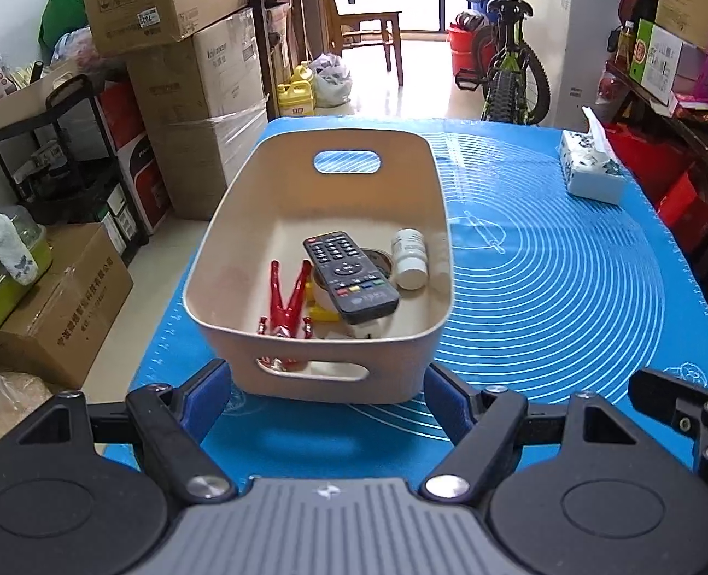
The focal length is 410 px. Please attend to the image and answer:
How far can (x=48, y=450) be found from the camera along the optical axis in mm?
57

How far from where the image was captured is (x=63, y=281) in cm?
78.4

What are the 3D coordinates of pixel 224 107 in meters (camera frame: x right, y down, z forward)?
(-0.367, -0.515, 1.045)

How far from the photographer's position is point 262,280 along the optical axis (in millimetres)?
443

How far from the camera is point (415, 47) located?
2635 millimetres

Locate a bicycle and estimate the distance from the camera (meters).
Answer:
(510, 61), 1.009 meters

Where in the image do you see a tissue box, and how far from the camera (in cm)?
(592, 170), 50.6 cm

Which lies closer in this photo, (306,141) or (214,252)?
(214,252)

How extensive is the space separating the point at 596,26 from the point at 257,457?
1709 millimetres

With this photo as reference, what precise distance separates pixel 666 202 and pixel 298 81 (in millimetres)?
1529

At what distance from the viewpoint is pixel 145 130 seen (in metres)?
1.075

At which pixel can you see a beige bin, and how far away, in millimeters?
(275,187), 486 millimeters

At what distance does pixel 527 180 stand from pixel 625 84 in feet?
3.071

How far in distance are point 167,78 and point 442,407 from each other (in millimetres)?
1118

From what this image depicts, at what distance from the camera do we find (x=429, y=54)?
2.501 metres

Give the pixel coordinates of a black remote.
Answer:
(349,277)

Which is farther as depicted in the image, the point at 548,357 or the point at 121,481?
the point at 548,357

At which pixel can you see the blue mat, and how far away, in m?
[548, 269], 0.448 m

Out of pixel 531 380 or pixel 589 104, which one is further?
pixel 589 104

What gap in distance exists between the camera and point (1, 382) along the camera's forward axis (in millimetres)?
604

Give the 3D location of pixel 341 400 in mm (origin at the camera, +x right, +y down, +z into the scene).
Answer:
(-9, 95, 334)

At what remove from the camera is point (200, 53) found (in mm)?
862

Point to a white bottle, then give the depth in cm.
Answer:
(409, 259), 41.4 cm
